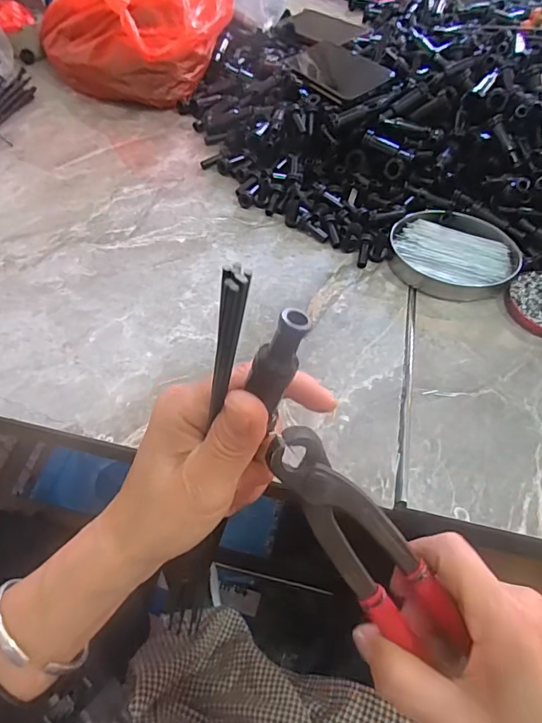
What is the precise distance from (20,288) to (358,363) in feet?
1.106

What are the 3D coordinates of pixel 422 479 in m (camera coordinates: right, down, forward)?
(0.123, 0.096, 0.371)

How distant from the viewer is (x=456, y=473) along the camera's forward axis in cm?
37.5

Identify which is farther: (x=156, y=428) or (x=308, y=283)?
(x=308, y=283)

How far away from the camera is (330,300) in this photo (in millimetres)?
469

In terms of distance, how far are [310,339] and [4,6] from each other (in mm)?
650

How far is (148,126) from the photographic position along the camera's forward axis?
2.013ft

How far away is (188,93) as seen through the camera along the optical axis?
633 mm

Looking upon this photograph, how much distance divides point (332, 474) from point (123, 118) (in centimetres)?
60.2

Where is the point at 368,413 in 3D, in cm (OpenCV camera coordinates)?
(8.6, 4.5, 40.3)

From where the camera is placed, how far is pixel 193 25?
1.761 ft

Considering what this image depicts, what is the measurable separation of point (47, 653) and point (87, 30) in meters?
0.724

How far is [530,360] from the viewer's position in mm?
444

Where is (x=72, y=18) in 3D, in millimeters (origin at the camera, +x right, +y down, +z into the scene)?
(-268, -464, 618)

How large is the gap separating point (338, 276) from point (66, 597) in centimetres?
37.6

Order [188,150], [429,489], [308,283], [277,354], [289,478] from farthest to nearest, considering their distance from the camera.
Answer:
[188,150], [308,283], [429,489], [289,478], [277,354]

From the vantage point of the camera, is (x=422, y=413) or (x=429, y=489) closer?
(x=429, y=489)

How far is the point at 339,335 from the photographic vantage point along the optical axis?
445 mm

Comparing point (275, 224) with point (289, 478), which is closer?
point (289, 478)

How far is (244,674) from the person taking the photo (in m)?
0.502

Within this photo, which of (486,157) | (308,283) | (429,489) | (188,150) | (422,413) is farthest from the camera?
(188,150)

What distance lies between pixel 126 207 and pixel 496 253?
16.33 inches

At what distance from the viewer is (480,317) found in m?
0.470
